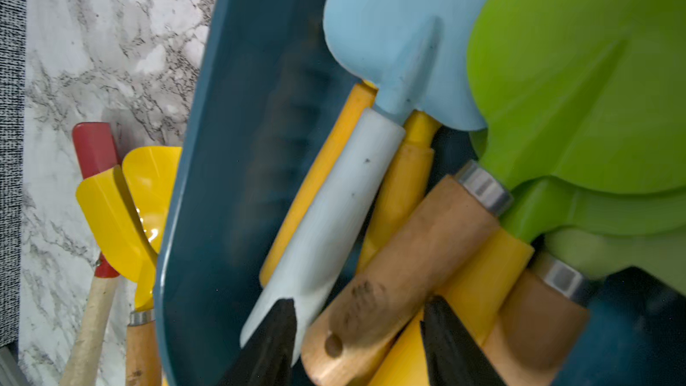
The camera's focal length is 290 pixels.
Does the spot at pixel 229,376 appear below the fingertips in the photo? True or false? true
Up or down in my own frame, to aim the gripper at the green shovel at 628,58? up
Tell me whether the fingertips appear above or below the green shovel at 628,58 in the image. below
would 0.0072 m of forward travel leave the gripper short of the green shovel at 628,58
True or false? true
